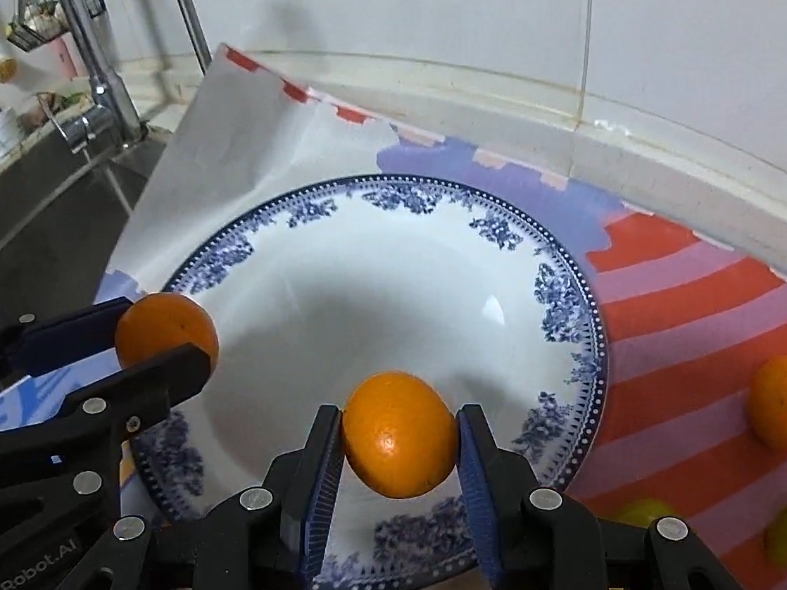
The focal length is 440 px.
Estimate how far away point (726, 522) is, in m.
0.118
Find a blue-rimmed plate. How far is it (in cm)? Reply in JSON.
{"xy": [340, 281], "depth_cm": 21.7}
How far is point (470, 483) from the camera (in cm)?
9.4
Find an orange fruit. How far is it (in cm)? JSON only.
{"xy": [398, 427], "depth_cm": 10.3}
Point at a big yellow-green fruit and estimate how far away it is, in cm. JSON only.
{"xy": [637, 513], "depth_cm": 11.4}
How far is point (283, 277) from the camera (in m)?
0.223
